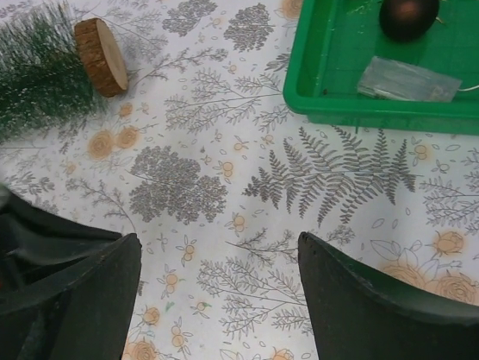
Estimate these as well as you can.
Which sideways direction, as seen in the image, moves the gripper toward the dark ball?
Right.
Which lateral direction in the image, right or left, should the green tray at pixel 339,36 be shifted to align with the gripper?
Left.
